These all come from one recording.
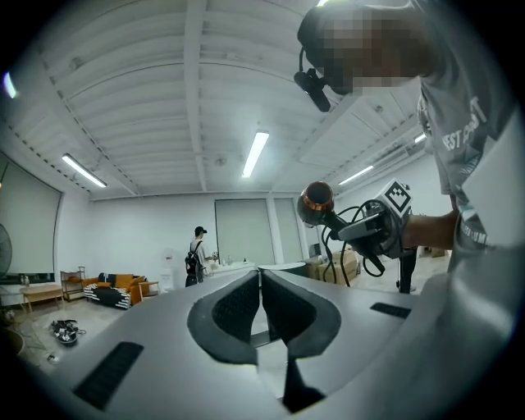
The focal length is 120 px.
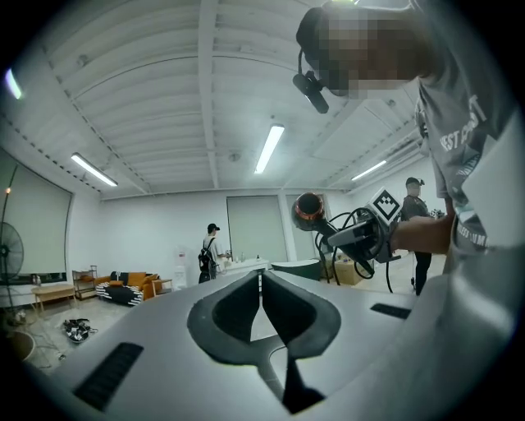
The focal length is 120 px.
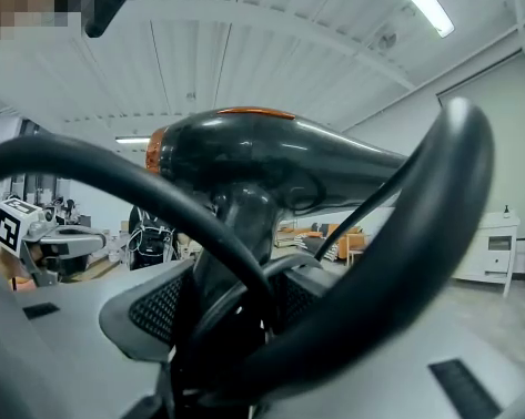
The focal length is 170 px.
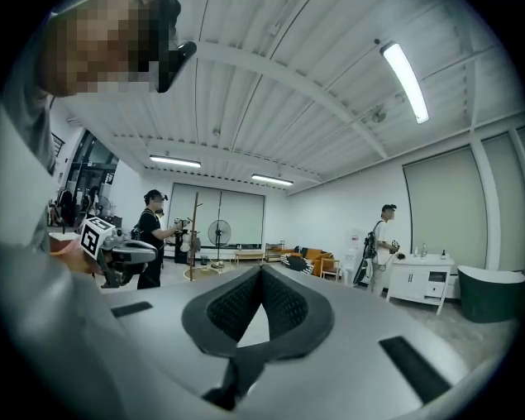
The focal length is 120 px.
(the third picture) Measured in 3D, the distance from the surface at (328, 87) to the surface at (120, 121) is 351 centimeters.
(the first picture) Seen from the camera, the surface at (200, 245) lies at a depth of 218 centimeters.
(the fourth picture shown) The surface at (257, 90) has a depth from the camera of 114 centimeters.
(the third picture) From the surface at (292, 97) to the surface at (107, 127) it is 340 centimeters.
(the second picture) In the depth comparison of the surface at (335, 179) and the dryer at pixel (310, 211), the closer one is the dryer at pixel (310, 211).
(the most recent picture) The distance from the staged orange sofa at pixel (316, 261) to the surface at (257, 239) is 239 centimeters.
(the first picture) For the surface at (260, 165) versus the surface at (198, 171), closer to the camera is the surface at (198, 171).
